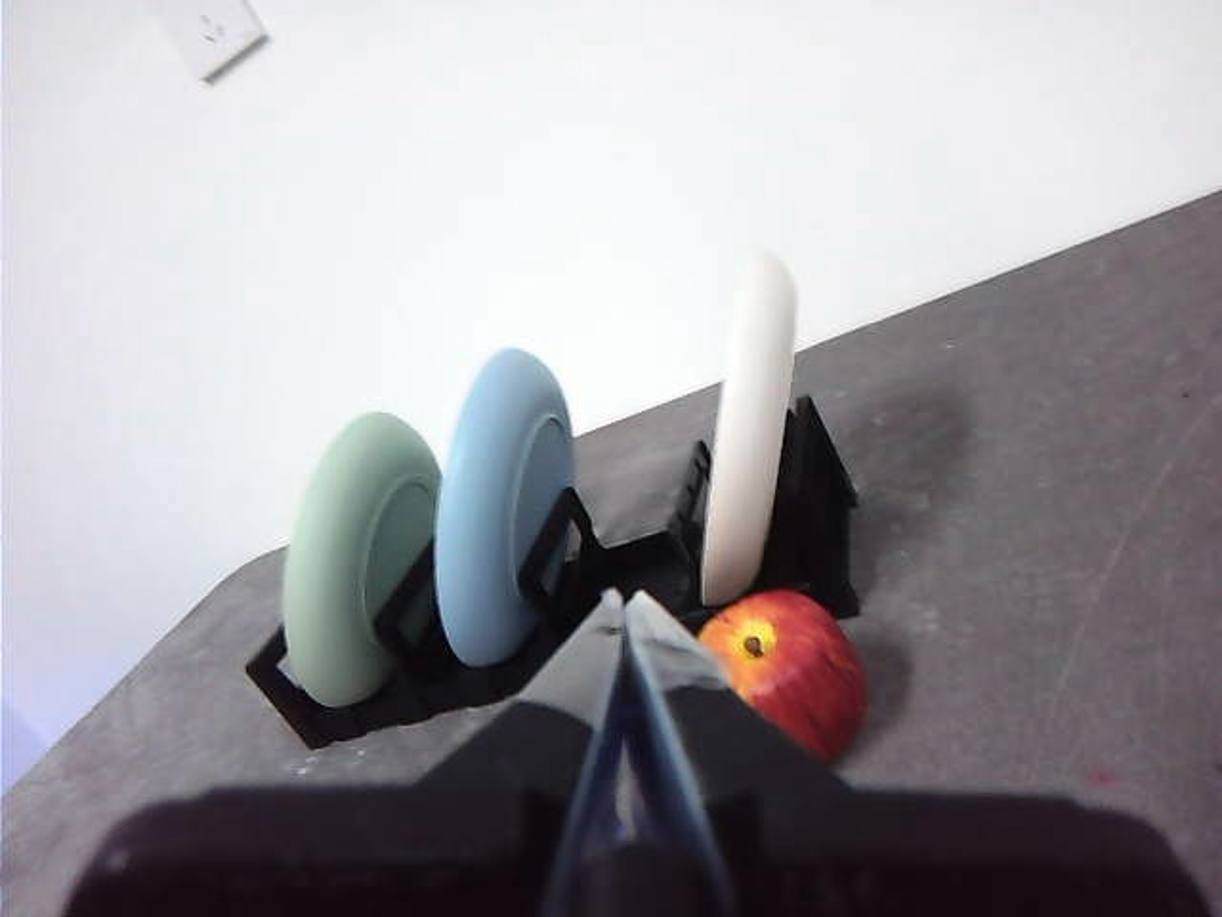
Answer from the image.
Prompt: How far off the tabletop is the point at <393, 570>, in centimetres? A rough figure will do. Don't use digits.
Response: Nine centimetres.

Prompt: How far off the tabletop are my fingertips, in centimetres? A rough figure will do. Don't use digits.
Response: Twenty-two centimetres.

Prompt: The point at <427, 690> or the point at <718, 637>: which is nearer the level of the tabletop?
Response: The point at <427, 690>.

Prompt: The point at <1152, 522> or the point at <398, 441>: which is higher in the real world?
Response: The point at <398, 441>.

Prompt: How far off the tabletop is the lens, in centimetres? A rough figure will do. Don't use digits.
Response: Twenty-eight centimetres.

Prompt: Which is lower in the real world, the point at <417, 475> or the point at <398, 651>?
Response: The point at <398, 651>.

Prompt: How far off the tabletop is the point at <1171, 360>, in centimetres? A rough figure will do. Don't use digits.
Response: Zero centimetres.

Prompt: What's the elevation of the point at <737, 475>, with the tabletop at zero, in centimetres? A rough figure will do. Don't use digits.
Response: Eleven centimetres.

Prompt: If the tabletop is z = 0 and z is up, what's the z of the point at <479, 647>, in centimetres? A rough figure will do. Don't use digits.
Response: Six centimetres.

